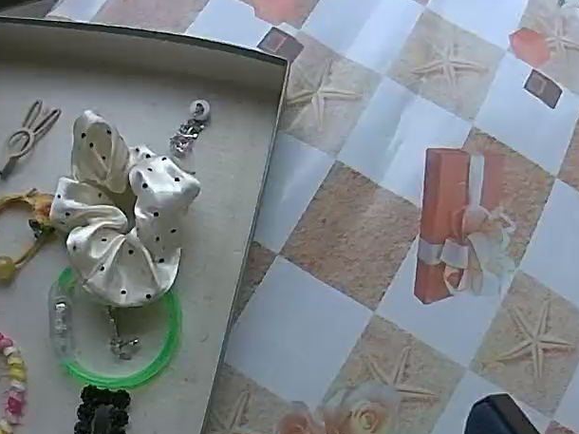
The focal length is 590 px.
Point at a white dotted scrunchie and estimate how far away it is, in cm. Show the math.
Position in the image: (125, 258)
Edges: (97, 297), (140, 146)
Apparent span = sqrt((140 - 97)^2 + (297 - 146)^2) = 157 px
Actual span: about 8.2 cm
Distance from the camera = focal length * actual span / apparent span = 590 * 8.2 / 157 = 30.8 cm
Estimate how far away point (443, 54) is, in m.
0.347
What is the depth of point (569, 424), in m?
0.286
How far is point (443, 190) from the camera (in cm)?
32.7
